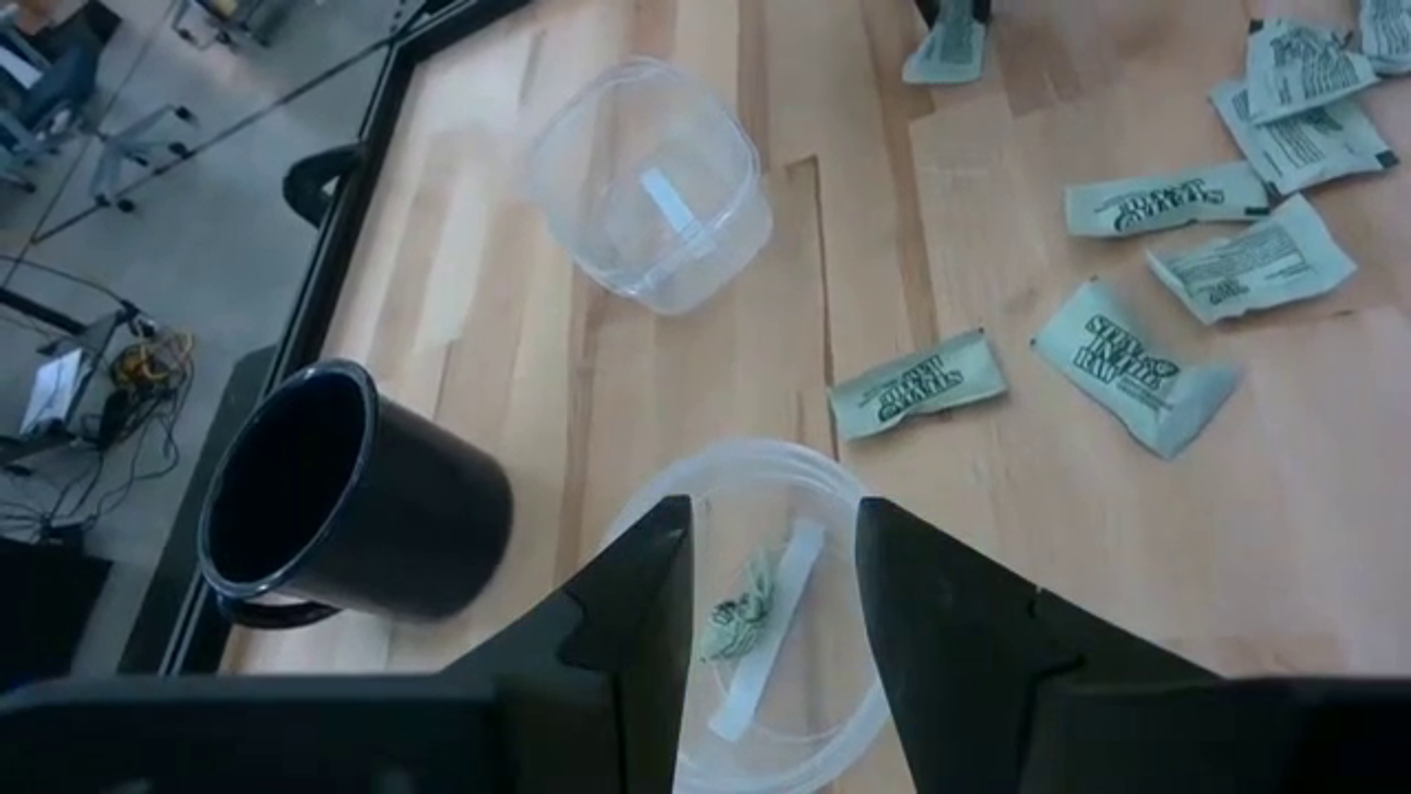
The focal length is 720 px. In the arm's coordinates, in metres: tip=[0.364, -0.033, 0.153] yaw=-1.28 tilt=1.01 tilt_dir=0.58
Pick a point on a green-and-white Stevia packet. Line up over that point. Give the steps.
Green-and-white Stevia packet: at (1315, 146)
Where the gripper would land: (944, 707)
Offset right in the image ≈ 0.155 m
Offset up in the image ≈ 0.158 m
Image right, in the arm's axes = (cos(yaw), sin(yaw)) = (cos(-1.28), sin(-1.28)) = (0.287, -0.958)
Image up, in the arm's axes = (-sin(yaw), cos(yaw)) = (0.958, 0.287)
Move = offset right · image right + offset up · image up = 0.155 · (0.287, -0.958) + 0.158 · (0.958, 0.287) = (0.196, -0.103) m
Goal = tip + move = (0.364, -0.033) + (0.196, -0.103) = (0.560, -0.136) m
Length of the move = √(0.196² + (-0.103)²) = 0.221 m
Already lined up (within 0.02 m)? 0.221 ≥ 0.02, so no
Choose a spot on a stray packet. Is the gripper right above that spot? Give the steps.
Stray packet: at (1162, 395)
Where the gripper would land: (944, 707)
Offset right in the image ≈ 0.085 m
Offset up in the image ≈ 0.082 m
Image right, in the arm's axes = (cos(yaw), sin(yaw)) = (cos(-1.28), sin(-1.28)) = (0.287, -0.958)
Image up, in the arm's axes = (-sin(yaw), cos(yaw)) = (0.958, 0.287)
Move = offset right · image right + offset up · image up = 0.085 · (0.287, -0.958) + 0.082 · (0.958, 0.287) = (0.103, -0.058) m
Goal = tip + move = (0.364, -0.033) + (0.103, -0.058) = (0.467, -0.091) m
Length of the move = √(0.103² + (-0.058)²) = 0.118 m
Lined up (within 0.02 m)? 0.118 ≥ 0.02, so no
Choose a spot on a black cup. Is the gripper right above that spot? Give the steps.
Black cup: at (356, 510)
Where the gripper would land: (944, 707)
Offset right in the image ≈ -0.186 m
Offset up in the image ≈ 0.069 m
Image right, in the arm's axes = (cos(yaw), sin(yaw)) = (cos(-1.28), sin(-1.28)) = (0.287, -0.958)
Image up, in the arm's axes = (-sin(yaw), cos(yaw)) = (0.958, 0.287)
Move = offset right · image right + offset up · image up = -0.186 · (0.287, -0.958) + 0.069 · (0.958, 0.287) = (0.013, 0.198) m
Goal = tip + move = (0.364, -0.033) + (0.013, 0.198) = (0.377, 0.165) m
Length of the move = √(0.013² + 0.198²) = 0.198 m
Lined up (within 0.02 m)? 0.198 ≥ 0.02, so no
